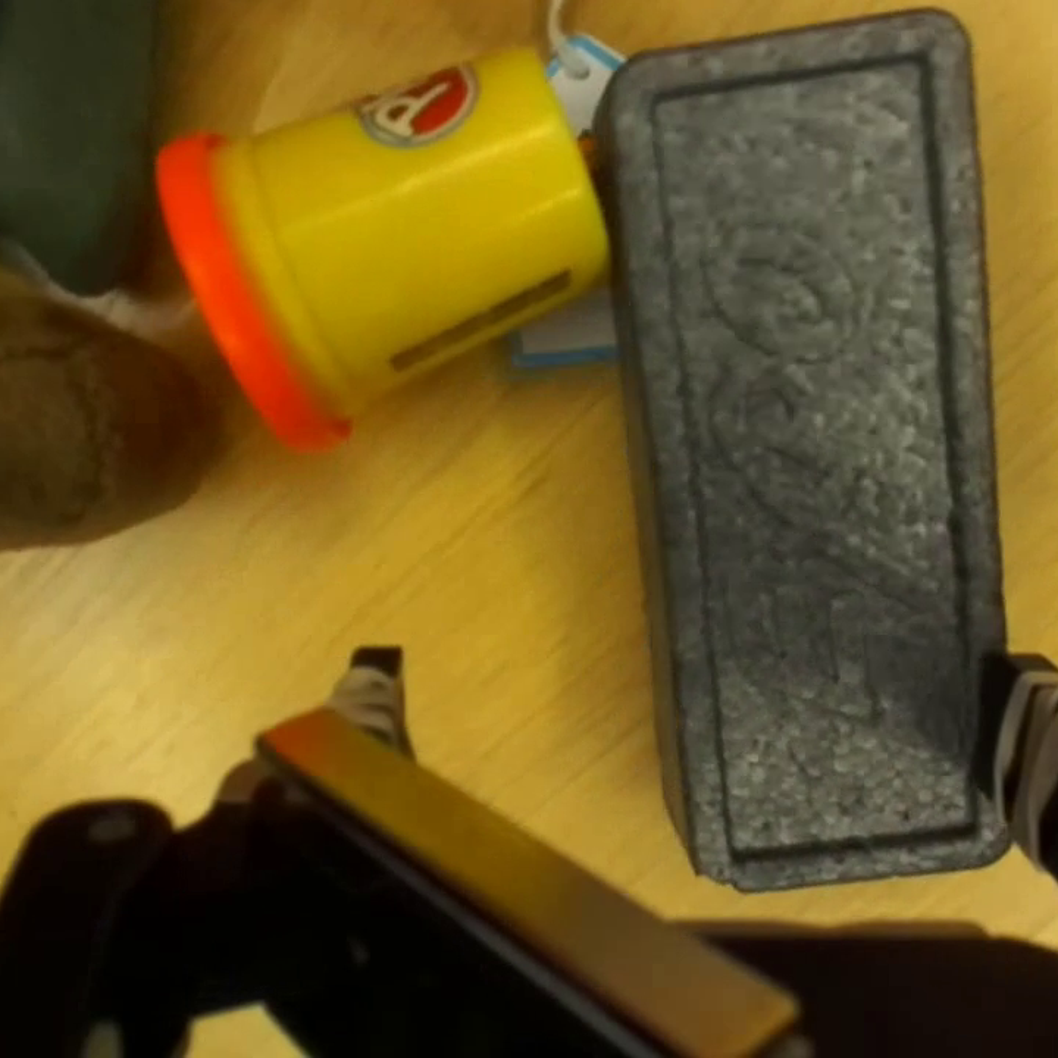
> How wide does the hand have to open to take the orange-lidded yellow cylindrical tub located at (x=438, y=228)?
Looks like 3.8 centimetres.
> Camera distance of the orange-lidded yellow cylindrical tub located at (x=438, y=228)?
I'd say 14.5 centimetres.
